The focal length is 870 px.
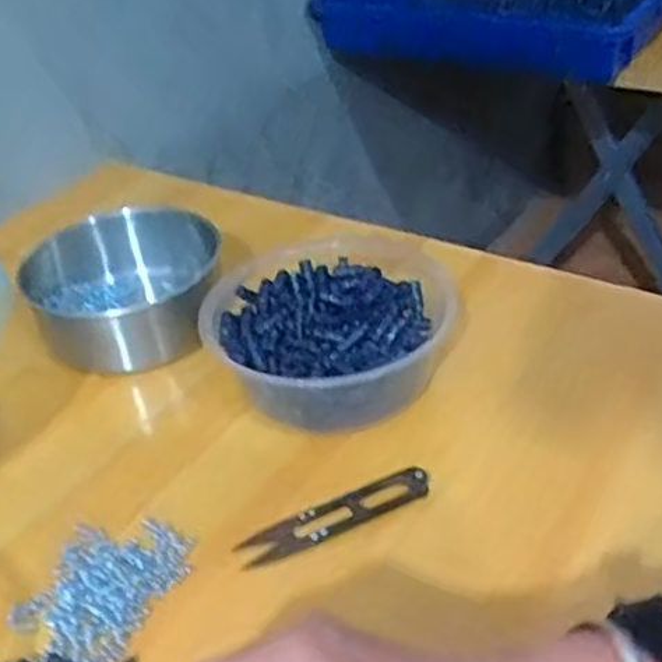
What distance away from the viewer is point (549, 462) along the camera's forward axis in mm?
445

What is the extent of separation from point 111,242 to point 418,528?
0.291m

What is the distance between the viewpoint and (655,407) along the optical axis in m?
0.471

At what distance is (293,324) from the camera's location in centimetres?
50.0

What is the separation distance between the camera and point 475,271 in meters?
0.574

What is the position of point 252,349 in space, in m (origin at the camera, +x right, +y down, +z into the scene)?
(-0.044, 0.011, 0.485)

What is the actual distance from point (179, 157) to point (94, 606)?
562mm

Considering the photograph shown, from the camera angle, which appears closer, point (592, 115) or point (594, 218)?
point (592, 115)

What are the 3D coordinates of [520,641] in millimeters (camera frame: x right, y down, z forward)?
(81, 133, 371)

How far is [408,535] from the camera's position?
413 millimetres

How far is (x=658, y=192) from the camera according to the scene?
1.153 metres

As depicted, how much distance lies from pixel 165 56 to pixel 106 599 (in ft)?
1.869

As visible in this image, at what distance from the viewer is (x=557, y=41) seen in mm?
801

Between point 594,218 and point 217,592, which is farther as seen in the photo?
point 594,218

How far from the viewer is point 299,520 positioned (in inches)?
16.87

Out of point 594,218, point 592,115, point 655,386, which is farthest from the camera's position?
point 594,218

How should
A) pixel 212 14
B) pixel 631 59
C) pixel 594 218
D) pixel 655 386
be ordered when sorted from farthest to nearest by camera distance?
pixel 594 218
pixel 212 14
pixel 631 59
pixel 655 386

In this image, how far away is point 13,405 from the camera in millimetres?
518

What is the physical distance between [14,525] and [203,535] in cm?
10.0

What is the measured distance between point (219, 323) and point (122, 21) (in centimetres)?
40.0

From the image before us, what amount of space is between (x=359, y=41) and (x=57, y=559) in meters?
0.697

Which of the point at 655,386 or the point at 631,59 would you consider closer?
the point at 655,386

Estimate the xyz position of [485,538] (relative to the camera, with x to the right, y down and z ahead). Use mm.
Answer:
(73, 98, 410)
